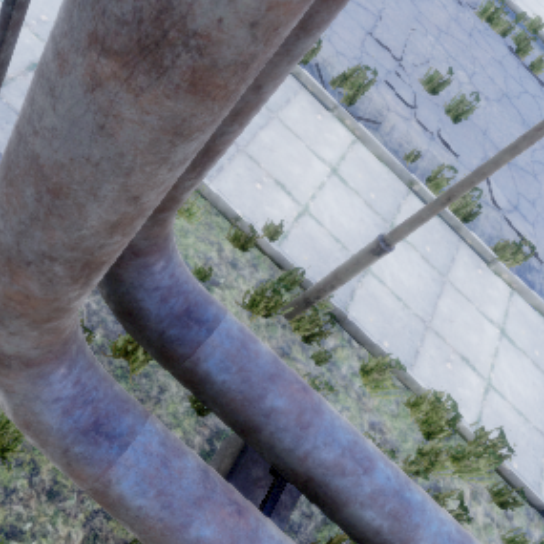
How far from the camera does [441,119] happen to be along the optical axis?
35.4 ft

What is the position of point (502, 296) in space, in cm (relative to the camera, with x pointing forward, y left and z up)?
(902, -298, -41)

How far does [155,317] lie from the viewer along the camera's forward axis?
12.3 feet

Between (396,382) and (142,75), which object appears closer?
(142,75)

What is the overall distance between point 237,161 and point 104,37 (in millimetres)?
5535

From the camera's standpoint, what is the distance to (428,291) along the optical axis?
26.3 feet

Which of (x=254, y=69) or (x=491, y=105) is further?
(x=491, y=105)

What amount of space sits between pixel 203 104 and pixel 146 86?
172mm

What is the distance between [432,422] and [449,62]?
25.7 ft

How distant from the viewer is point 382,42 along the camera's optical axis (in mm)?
10888

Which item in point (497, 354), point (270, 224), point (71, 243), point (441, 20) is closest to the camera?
point (71, 243)

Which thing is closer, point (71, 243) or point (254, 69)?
point (254, 69)

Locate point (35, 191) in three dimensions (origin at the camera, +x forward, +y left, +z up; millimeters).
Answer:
(1990, 806, 269)

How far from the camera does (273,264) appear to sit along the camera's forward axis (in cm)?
656

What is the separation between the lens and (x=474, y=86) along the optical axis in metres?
12.3

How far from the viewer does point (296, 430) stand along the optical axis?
3917mm

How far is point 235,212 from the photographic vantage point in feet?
21.0

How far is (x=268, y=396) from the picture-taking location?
12.8 feet

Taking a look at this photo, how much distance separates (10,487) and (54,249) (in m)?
2.41

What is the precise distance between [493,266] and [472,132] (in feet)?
9.88

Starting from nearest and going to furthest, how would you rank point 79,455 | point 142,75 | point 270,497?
point 142,75
point 79,455
point 270,497

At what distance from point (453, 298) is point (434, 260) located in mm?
555

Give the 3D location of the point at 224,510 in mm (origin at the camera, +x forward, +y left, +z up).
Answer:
(3214, 268, -1305)
